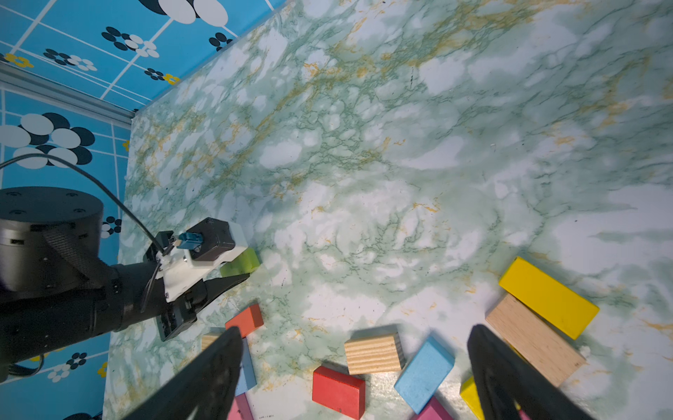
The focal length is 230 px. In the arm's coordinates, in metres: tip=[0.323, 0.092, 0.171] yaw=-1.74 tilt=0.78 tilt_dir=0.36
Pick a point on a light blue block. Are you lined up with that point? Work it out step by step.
Light blue block: at (426, 371)
Spot straight below the gripper: (421, 289)
Offset right in the image ≈ 0.004 m
Offset up in the image ≈ -0.064 m
Image right, in the arm's axes = (cos(yaw), sin(yaw)) = (cos(-1.74), sin(-1.74)) = (-0.168, -0.986)
Image up, in the arm's axes = (-sin(yaw), cos(yaw)) = (0.986, -0.168)
Move = offset right × image right + offset up × image up = 0.004 × (-0.168, -0.986) + (-0.064) × (0.986, -0.168) = (-0.064, 0.007) m
Target = tip + move = (0.323, 0.092) + (-0.064, 0.007) = (0.259, 0.099) m
Length of the move = √((-0.064)² + 0.007²) = 0.064 m
Lined up (within 0.02 m)? 0.064 ≥ 0.02, so no
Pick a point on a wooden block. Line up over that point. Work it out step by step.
Wooden block: at (557, 303)
Spot straight below the gripper: (421, 289)
Offset right in the image ≈ 0.102 m
Offset up in the image ≈ -0.001 m
Image right, in the arm's axes = (cos(yaw), sin(yaw)) = (cos(-1.74), sin(-1.74)) = (-0.168, -0.986)
Image up, in the arm's axes = (-sin(yaw), cos(yaw)) = (0.986, -0.168)
Move = offset right × image right + offset up × image up = 0.102 × (-0.168, -0.986) + (-0.001) × (0.986, -0.168) = (-0.018, -0.100) m
Target = tip + move = (0.323, 0.092) + (-0.018, -0.100) = (0.305, -0.008) m
Length of the move = √((-0.018)² + (-0.100)²) = 0.102 m
Lined up already (within 0.02 m)? 0.102 ≥ 0.02, so no
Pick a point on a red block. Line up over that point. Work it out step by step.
Red block: at (337, 388)
Spot straight below the gripper: (421, 289)
Offset right in the image ≈ -0.087 m
Offset up in the image ≈ -0.097 m
Image right, in the arm's axes = (cos(yaw), sin(yaw)) = (cos(-1.74), sin(-1.74)) = (-0.168, -0.986)
Image up, in the arm's axes = (-sin(yaw), cos(yaw)) = (0.986, -0.168)
Move = offset right × image right + offset up × image up = -0.087 × (-0.168, -0.986) + (-0.097) × (0.986, -0.168) = (-0.081, 0.102) m
Target = tip + move = (0.323, 0.092) + (-0.081, 0.102) = (0.242, 0.194) m
Length of the move = √((-0.081)² + 0.102²) = 0.130 m
Lined up already (within 0.02 m)? 0.130 ≥ 0.02, so no
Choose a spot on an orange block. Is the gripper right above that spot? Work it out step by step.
Orange block: at (249, 321)
Spot straight below the gripper: (421, 289)
Offset right in the image ≈ -0.222 m
Offset up in the image ≈ -0.052 m
Image right, in the arm's axes = (cos(yaw), sin(yaw)) = (cos(-1.74), sin(-1.74)) = (-0.168, -0.986)
Image up, in the arm's axes = (-sin(yaw), cos(yaw)) = (0.986, -0.168)
Move = offset right × image right + offset up × image up = -0.222 × (-0.168, -0.986) + (-0.052) × (0.986, -0.168) = (-0.014, 0.228) m
Target = tip + move = (0.323, 0.092) + (-0.014, 0.228) = (0.309, 0.320) m
Length of the move = √((-0.014)² + 0.228²) = 0.228 m
Lined up (within 0.02 m)? 0.228 ≥ 0.02, so no
